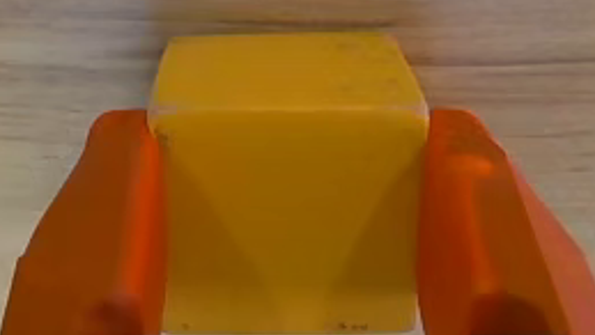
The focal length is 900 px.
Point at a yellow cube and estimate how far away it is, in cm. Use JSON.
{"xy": [288, 131], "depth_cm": 13.1}
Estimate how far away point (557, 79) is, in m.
0.17
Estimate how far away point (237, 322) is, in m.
0.15
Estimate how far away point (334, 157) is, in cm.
13.3
